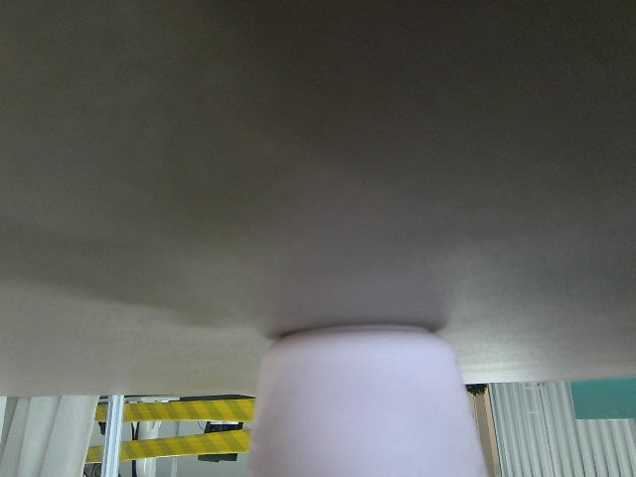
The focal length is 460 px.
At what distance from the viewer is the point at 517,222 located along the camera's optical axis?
55 millimetres

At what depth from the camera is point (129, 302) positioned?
0.294 feet

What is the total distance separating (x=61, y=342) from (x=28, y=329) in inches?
0.99

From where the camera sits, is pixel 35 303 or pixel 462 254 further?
pixel 35 303

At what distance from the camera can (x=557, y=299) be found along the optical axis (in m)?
0.101

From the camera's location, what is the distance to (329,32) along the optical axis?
0.028m

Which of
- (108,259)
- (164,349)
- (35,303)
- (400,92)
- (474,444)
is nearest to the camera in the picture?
(400,92)

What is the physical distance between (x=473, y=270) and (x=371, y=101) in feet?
0.164

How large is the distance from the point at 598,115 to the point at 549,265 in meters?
0.045

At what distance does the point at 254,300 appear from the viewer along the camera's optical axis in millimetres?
92

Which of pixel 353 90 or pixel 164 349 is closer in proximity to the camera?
pixel 353 90

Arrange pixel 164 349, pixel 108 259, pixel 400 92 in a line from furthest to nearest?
pixel 164 349 → pixel 108 259 → pixel 400 92

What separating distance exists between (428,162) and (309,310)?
0.220 feet

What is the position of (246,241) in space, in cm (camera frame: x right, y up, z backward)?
(-0.9, 0.0, -5.8)

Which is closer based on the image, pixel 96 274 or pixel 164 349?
pixel 96 274

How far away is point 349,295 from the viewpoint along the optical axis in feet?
0.292

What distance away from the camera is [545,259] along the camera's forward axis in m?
0.070

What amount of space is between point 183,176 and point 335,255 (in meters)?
0.029

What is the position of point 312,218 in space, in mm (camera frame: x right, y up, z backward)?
(-1, 3, -51)

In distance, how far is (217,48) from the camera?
1.12 inches

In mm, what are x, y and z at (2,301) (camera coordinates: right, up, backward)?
(-59, -11, -87)

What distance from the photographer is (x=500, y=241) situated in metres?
0.061

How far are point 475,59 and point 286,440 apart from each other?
0.100m
